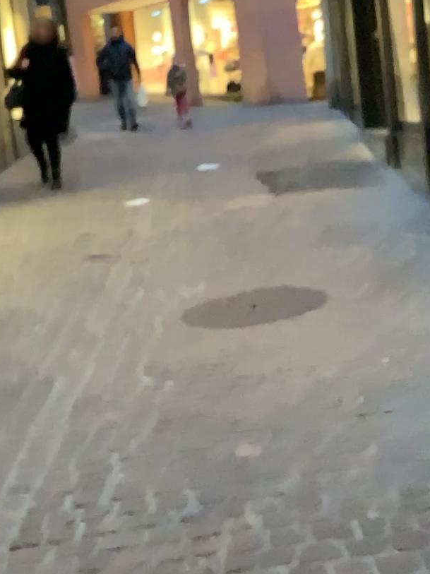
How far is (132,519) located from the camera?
10.5 ft

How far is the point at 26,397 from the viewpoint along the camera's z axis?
4438mm

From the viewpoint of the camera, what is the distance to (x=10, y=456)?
3.83 m

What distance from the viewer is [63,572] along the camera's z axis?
2.96 m

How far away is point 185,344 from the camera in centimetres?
486

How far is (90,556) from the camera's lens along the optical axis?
3024 mm

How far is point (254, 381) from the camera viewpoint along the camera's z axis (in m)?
4.24

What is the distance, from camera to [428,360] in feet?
13.7

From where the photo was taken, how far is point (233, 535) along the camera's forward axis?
3.01 meters
